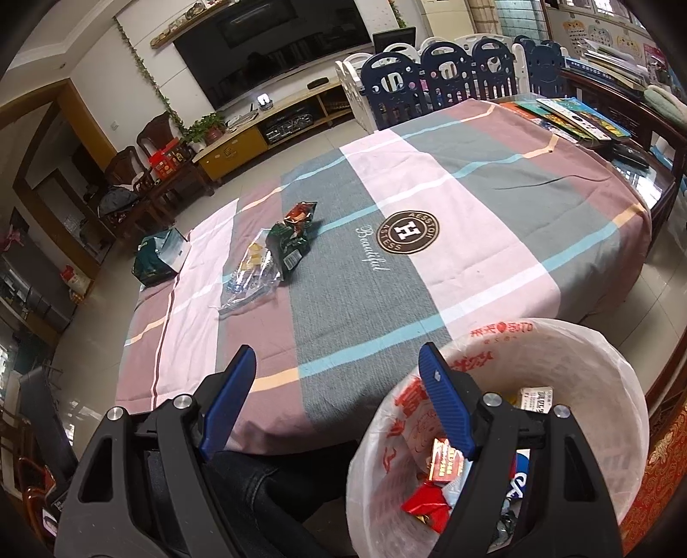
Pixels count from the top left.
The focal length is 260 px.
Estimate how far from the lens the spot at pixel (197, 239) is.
56.0 cm.
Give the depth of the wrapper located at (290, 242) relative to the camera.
35.6 cm.
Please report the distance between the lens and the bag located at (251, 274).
36.1 cm.
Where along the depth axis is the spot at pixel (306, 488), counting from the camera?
26.2 cm.
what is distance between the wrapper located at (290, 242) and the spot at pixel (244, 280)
8.7 cm.
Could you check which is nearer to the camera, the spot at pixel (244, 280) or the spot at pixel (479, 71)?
The spot at pixel (244, 280).
